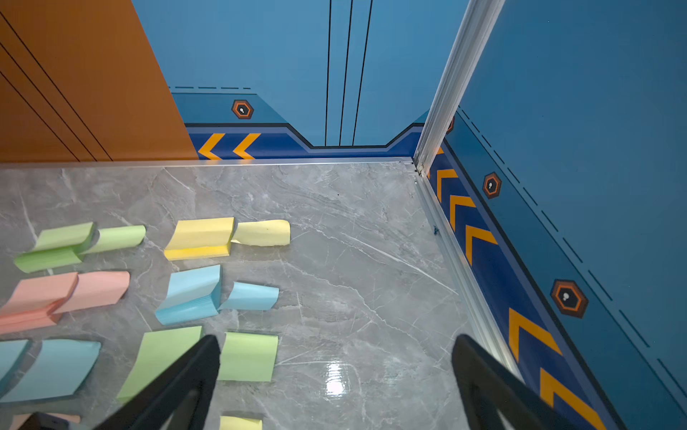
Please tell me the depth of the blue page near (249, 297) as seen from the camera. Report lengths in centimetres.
Roughly 39.0cm.
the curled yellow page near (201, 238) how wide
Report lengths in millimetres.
Roughly 105mm.
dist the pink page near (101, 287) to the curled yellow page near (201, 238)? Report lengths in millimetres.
Roughly 152mm.
